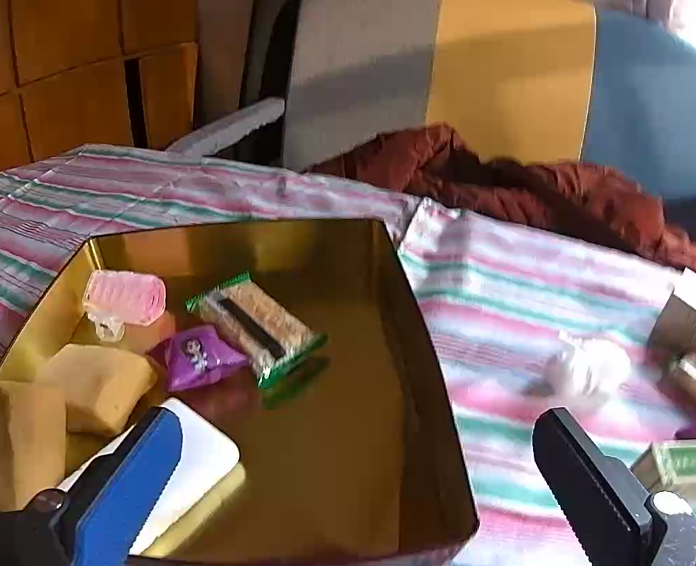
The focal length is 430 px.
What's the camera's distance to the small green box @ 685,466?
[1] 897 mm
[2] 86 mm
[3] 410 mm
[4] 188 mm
[4]
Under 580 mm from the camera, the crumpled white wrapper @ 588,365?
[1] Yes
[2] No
[1]
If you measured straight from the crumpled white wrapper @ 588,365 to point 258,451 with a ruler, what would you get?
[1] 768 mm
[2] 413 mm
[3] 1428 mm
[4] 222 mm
[4]
